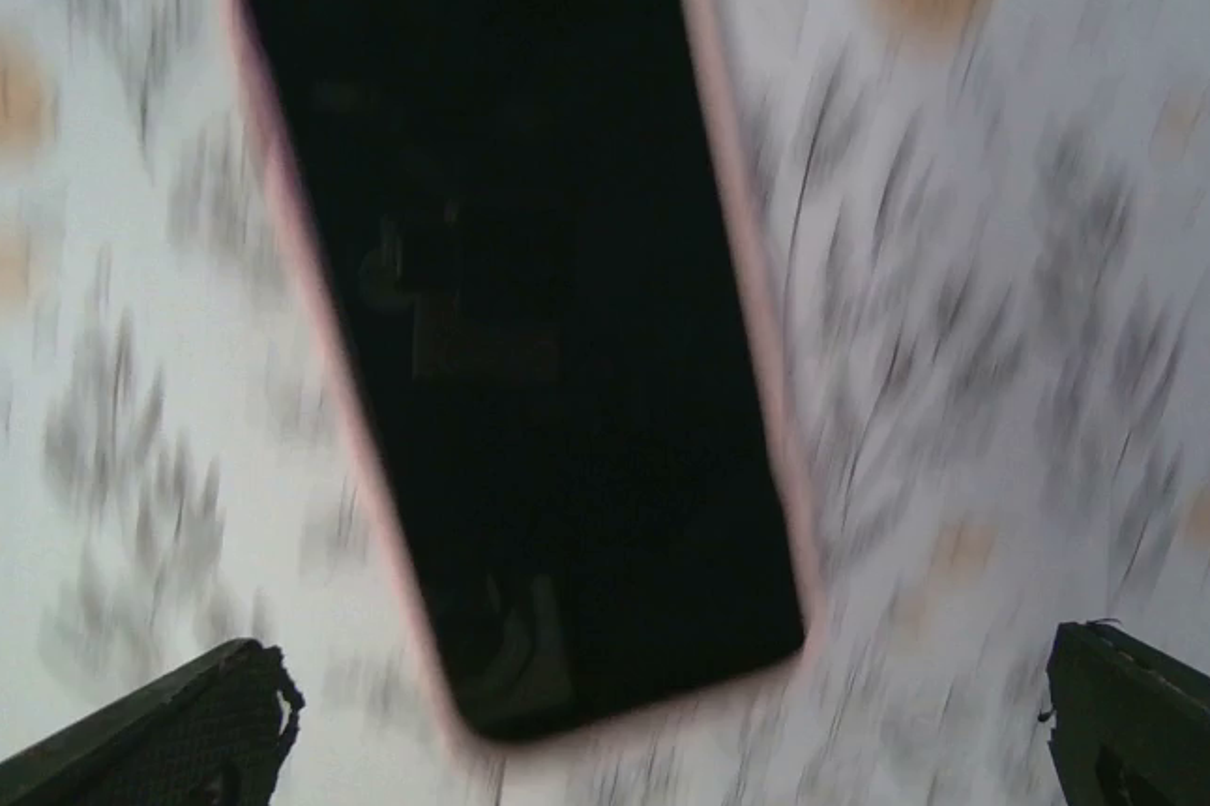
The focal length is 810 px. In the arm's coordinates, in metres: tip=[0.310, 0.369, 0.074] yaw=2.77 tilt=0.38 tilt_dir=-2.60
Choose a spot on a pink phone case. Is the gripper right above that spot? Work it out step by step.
Pink phone case: pixel (253, 81)
Spot straight below the gripper: (604, 532)
Gap right in the picture ≈ -0.056 m
Gap up in the picture ≈ 0.080 m
Picture right, in the arm's axes = (cos(yaw), sin(yaw)) = (cos(2.77), sin(2.77)) = (-0.932, 0.363)
Picture up, in the arm's axes = (-sin(yaw), cos(yaw)) = (-0.363, -0.932)
Move = gap right · picture right + gap up · picture up = -0.056 · (-0.932, 0.363) + 0.080 · (-0.363, -0.932) = (0.023, -0.095) m
New position = tip + move = (0.310, 0.369) + (0.023, -0.095) = (0.333, 0.274) m
Length of the move = √(0.023² + (-0.095)²) = 0.098 m
Lined up (within 0.02 m)? 0.098 ≥ 0.02, so no
